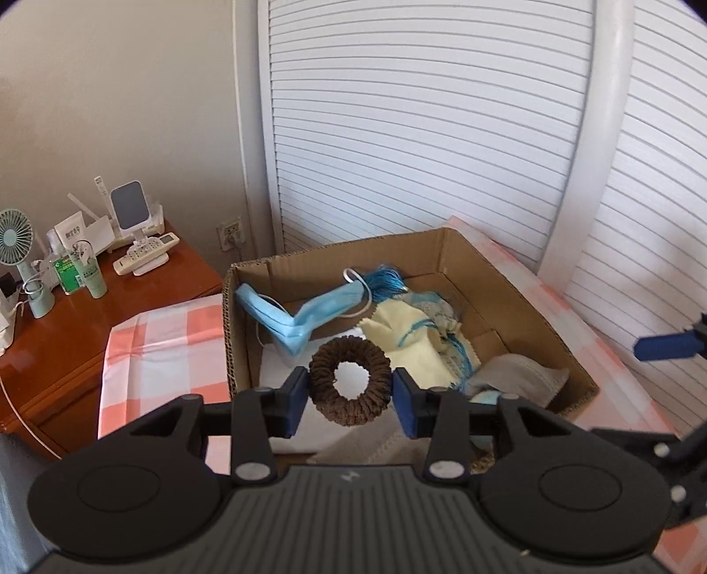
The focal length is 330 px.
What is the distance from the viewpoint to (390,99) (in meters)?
0.51

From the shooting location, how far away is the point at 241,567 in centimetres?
3.5

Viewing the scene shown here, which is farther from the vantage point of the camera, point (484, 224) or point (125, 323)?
point (484, 224)

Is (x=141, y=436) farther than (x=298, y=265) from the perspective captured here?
No

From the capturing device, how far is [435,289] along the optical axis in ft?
1.24

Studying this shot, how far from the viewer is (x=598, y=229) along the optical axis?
0.33 meters

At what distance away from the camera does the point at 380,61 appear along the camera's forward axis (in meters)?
0.48

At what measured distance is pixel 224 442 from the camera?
0.809 feet

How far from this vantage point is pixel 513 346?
0.29 meters

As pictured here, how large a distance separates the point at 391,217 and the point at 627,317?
18.81 inches

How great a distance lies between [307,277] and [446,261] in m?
0.17

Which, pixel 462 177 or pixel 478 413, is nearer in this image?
pixel 478 413

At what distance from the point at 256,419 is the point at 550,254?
1.494 ft

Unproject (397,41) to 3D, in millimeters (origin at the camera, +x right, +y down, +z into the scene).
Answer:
(81, -433, 432)

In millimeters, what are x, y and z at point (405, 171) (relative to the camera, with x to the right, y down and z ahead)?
(103, -231, 572)

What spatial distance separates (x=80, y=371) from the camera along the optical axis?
351mm

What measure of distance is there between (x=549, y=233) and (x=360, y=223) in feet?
1.38

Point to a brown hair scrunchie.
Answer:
(350, 381)

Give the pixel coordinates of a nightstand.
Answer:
[58,336]
